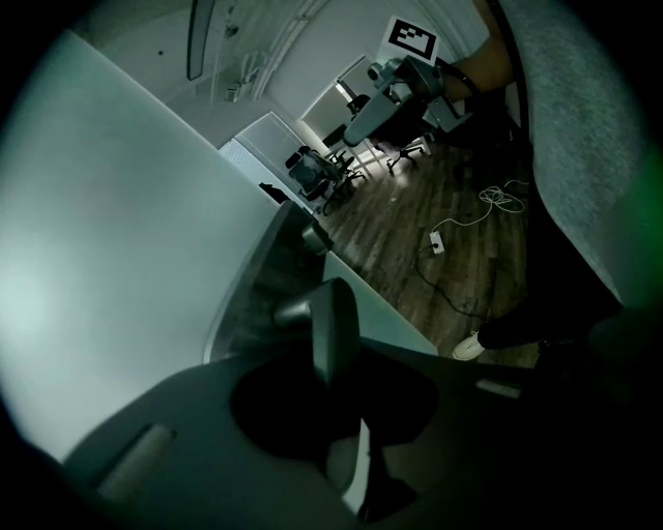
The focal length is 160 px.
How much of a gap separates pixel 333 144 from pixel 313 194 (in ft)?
4.288

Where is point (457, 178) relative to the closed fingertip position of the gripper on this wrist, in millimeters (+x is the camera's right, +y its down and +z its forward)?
(1214, -860, 1048)

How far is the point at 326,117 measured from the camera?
2.462m

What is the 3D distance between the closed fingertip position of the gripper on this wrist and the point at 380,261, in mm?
1274

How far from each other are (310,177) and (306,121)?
5.316ft

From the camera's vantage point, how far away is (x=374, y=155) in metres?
2.392

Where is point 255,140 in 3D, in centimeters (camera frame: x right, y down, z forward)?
(-144.1, -229.7, 232.2)

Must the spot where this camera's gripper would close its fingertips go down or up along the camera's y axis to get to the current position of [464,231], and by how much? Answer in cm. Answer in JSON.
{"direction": "up", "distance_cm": 26.9}

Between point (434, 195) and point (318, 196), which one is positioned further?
point (318, 196)

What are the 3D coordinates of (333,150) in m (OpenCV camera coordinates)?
(0.028, -2.079, 2.547)

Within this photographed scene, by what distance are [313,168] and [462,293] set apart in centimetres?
267.6

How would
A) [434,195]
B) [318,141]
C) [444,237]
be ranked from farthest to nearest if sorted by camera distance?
[318,141]
[434,195]
[444,237]

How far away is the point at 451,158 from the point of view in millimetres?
1339

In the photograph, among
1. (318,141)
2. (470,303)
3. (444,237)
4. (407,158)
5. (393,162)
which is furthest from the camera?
(318,141)

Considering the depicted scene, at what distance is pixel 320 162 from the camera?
7.553 feet

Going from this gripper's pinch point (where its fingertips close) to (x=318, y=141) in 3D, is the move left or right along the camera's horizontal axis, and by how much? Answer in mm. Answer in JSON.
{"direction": "left", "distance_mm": 306}

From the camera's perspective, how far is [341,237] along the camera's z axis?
196.5cm

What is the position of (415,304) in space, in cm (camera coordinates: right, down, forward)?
(54.6, 28.3, 91.3)

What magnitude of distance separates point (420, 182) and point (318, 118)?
2.662m

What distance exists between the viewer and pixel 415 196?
1.426 metres

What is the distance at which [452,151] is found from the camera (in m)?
1.384

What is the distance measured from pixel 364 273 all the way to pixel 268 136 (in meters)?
3.193

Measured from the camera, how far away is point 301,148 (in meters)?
2.285

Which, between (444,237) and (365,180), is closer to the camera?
(444,237)

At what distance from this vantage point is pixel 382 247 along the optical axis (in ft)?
4.510

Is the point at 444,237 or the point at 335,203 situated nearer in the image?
the point at 444,237

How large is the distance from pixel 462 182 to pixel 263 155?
3118 millimetres
